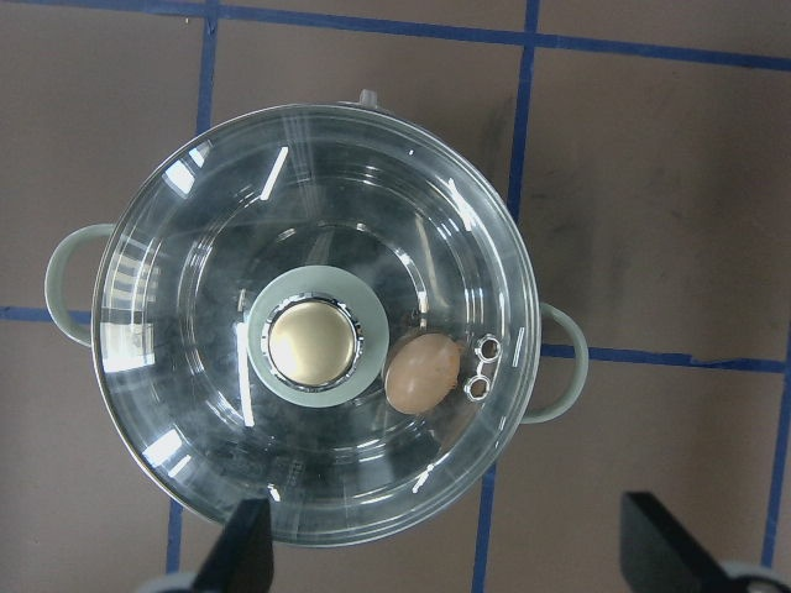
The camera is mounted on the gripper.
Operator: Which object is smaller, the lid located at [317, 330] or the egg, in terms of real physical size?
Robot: The egg.
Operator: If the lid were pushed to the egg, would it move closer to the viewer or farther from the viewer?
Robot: Farther.
